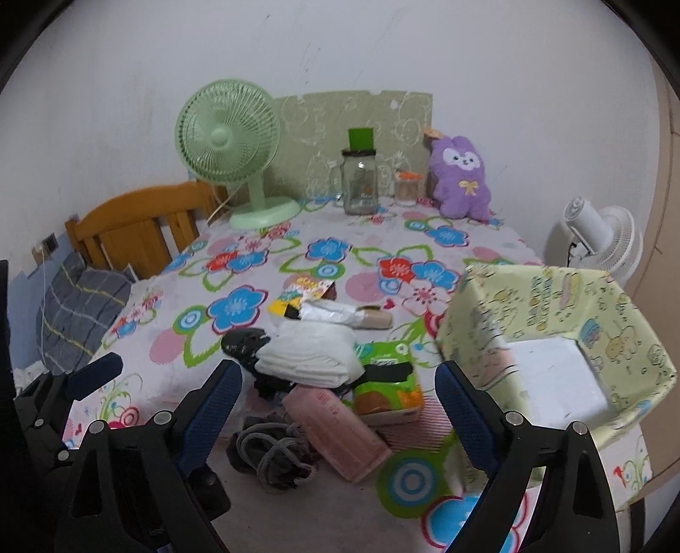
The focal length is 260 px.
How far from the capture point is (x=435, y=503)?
0.130 m

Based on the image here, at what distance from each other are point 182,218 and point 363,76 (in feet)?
2.121

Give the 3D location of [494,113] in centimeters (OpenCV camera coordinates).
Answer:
(39.9, -45.3, 46.1)

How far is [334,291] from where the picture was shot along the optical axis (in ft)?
1.029

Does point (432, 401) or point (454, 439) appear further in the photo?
point (432, 401)

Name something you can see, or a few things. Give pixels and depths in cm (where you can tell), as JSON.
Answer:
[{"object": "black cloth", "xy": [244, 345], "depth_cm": 20.9}, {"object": "open yellow-green box", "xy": [480, 340], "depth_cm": 14.9}, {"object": "white fan", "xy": [602, 238]}, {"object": "green tissue pack", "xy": [386, 383], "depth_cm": 19.4}, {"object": "folded white cloth", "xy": [315, 358], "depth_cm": 18.3}, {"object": "purple plush", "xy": [460, 179], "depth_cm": 47.6}]

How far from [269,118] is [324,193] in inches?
11.67

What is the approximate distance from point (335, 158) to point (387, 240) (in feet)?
1.006

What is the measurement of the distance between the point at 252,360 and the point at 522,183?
0.779 m

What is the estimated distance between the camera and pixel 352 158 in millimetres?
473

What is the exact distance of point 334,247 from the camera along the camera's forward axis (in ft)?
1.401

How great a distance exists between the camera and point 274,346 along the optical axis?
195 millimetres

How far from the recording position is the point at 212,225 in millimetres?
577

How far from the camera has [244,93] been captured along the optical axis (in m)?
0.333

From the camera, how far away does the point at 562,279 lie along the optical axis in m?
0.181

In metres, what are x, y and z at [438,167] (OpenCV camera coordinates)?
(0.223, -0.275, 0.505)

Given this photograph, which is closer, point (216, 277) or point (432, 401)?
point (432, 401)

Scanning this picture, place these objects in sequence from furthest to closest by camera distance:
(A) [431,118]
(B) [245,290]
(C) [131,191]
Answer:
(C) [131,191], (A) [431,118], (B) [245,290]
